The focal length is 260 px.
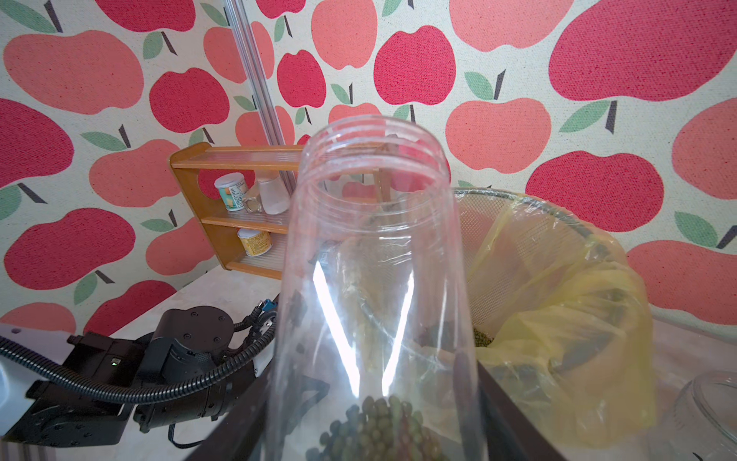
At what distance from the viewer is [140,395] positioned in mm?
216

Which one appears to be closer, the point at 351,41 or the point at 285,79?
the point at 351,41

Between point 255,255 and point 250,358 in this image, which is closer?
point 250,358

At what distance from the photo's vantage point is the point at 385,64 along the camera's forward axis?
1.871 ft

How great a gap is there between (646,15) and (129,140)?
96.9 cm

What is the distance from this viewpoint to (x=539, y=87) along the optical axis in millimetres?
442

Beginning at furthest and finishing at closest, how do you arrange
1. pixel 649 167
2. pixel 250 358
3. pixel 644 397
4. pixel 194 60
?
pixel 194 60 → pixel 649 167 → pixel 250 358 → pixel 644 397

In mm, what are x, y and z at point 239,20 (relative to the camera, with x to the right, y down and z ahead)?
(-363, -523, 713)

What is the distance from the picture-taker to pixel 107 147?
56.9 cm

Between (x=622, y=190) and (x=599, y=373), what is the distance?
1.415ft

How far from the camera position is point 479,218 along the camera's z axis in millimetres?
345

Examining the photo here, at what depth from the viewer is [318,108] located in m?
0.729

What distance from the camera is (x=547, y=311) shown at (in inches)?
7.63

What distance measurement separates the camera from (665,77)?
0.360m

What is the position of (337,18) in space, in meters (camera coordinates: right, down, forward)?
(-0.074, -0.433, 0.586)

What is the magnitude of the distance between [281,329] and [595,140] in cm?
55.9

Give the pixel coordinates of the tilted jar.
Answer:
(374, 259)

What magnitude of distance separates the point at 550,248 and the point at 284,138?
0.809 m
